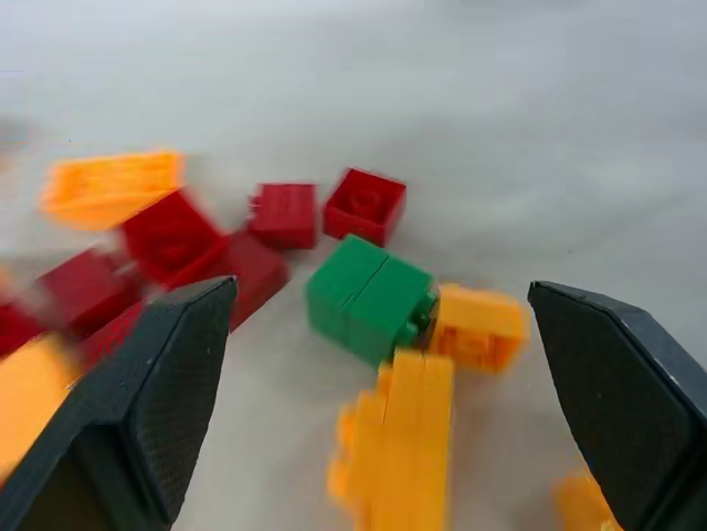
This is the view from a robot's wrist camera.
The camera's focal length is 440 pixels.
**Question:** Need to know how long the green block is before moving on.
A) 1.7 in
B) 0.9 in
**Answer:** A) 1.7 in

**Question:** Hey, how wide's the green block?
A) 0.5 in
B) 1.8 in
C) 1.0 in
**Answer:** C) 1.0 in

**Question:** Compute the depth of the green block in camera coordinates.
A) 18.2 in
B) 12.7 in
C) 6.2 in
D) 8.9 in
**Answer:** C) 6.2 in

